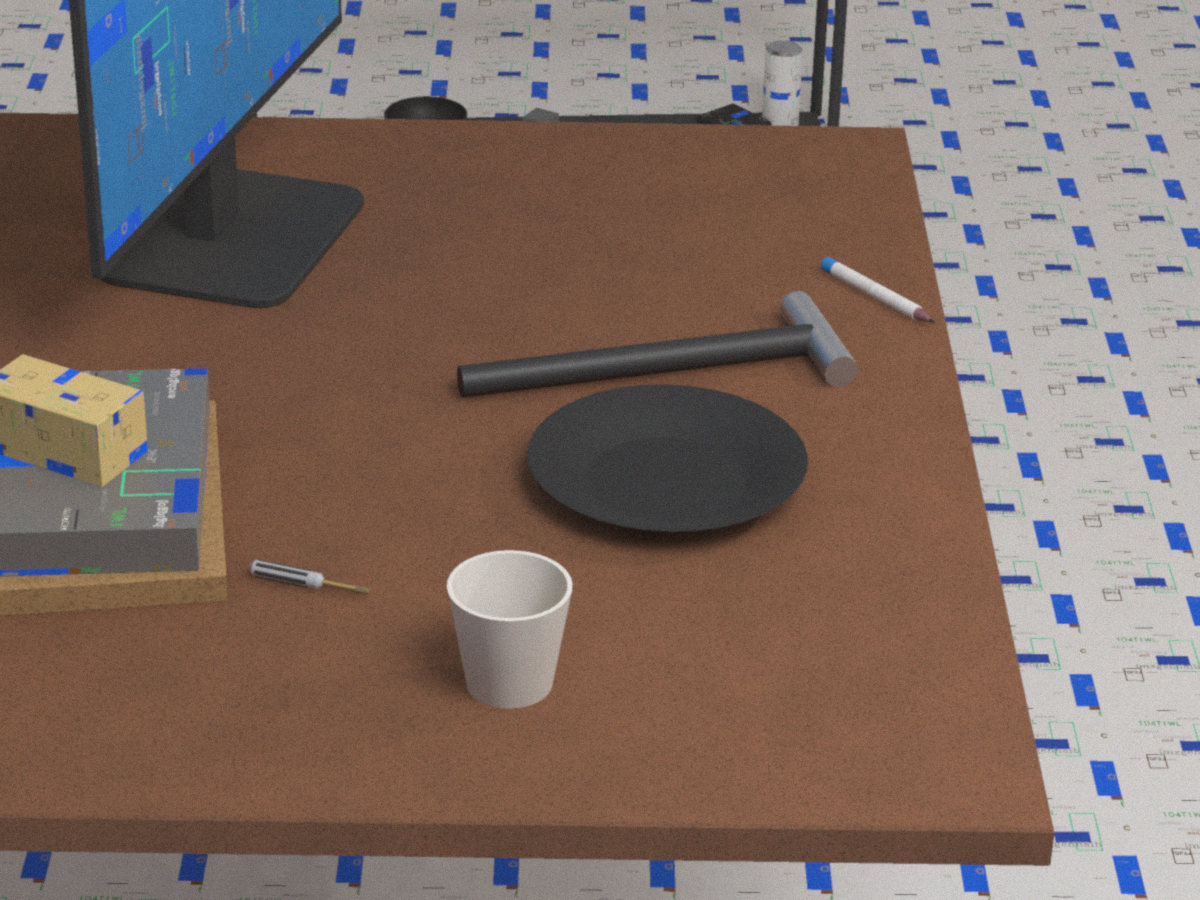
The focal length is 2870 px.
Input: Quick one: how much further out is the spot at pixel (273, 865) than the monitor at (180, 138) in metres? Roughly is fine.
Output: around 0.5 metres
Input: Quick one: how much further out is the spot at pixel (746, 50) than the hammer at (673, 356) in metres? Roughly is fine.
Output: around 2.2 metres
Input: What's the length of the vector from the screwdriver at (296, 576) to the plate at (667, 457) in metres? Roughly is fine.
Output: around 0.3 metres
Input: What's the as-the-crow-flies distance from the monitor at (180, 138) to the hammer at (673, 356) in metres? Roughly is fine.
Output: around 0.4 metres
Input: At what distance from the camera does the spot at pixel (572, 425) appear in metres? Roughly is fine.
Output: around 2.1 metres
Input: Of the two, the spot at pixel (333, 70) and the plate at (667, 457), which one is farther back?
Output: the spot at pixel (333, 70)
